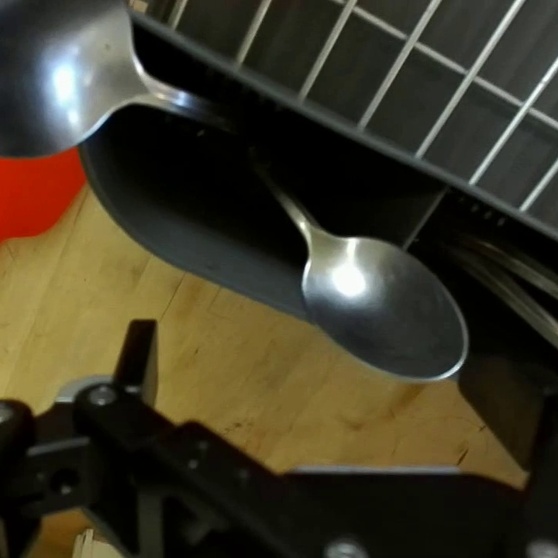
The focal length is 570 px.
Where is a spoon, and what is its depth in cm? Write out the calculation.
Position in the image: (384, 308)
Edge pixels: (315, 323), (371, 237)
Size in pixels = √((371 - 315)² + (323 - 237)²) = 103 px
Actual size ≈ 3.1 cm
Distance from the camera = focal length × actual size / size in pixels = 570 × 3.1 / 103 = 17.2 cm
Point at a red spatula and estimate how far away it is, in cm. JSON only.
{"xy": [18, 191], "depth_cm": 30.1}
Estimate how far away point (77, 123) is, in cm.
12.8
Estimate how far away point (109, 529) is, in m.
0.110
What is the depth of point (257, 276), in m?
0.169
